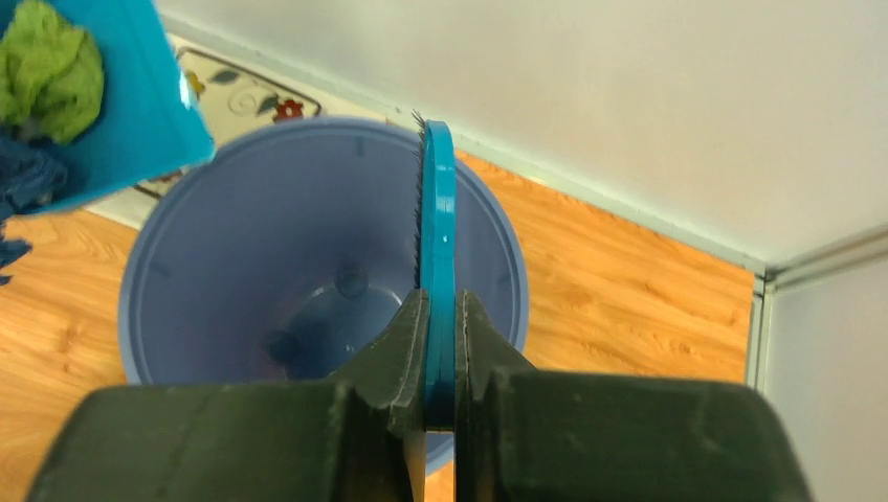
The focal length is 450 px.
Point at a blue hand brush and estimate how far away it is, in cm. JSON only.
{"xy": [436, 217], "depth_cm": 13.7}
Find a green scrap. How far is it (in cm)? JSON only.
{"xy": [50, 58], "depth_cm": 20.1}
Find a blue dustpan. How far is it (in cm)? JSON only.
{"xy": [146, 138], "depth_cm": 20.9}
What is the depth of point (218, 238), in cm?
32.9
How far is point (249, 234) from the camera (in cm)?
36.4
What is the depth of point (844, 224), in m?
0.547
